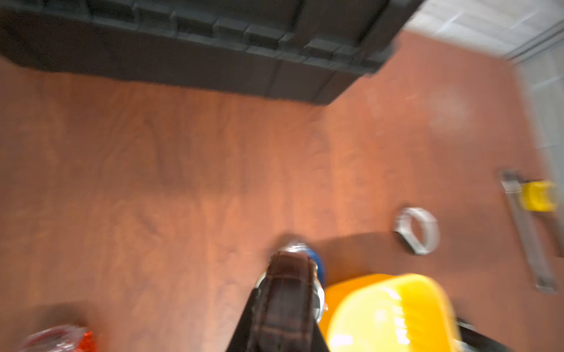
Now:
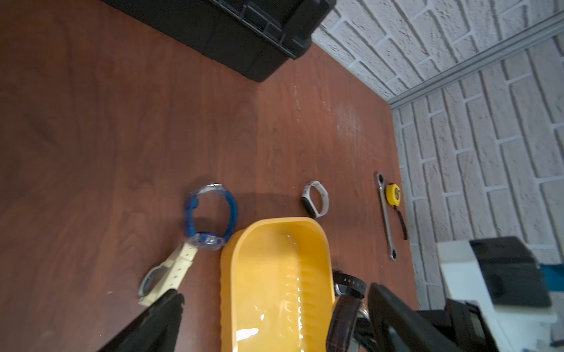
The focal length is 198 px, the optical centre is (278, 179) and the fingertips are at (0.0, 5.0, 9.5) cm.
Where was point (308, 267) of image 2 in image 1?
[419, 338]
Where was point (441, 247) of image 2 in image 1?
out of view
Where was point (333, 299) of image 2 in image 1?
out of view
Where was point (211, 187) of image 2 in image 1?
[294, 248]
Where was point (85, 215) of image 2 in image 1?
[189, 295]
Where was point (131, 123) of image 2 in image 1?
[212, 197]
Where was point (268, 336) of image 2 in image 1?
out of view
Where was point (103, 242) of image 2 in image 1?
[206, 318]
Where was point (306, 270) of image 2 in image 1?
[418, 341]
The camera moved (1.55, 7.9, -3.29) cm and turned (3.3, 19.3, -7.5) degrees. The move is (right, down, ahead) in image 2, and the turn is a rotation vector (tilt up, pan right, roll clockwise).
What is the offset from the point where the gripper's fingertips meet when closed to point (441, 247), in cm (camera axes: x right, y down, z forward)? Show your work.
Match in image 1: out of view, so can't triangulate
Depth by eye ≈ 16.2 cm
Right of the camera ≈ 13.4 cm
Down from the camera ≈ 5.2 cm
Offset = (right, down, depth) − fingertips = (13.4, 5.2, 16.2) − (0.0, 5.0, 9.5) = (13.4, 0.2, 6.7) cm
Would the fingertips close on that exact spot? no
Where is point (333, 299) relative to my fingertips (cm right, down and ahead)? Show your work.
Match in image 1: out of view, so can't triangulate
Depth by eye ≈ 29.7 cm
Right of the camera ≈ 8.3 cm
Down from the camera ≈ 17.0 cm
Offset = (right, down, depth) − fingertips = (8.3, 17.0, 29.7) − (0.0, 5.0, 9.5) = (8.3, 12.0, 20.2) cm
Would the fingertips close on that exact spot? no
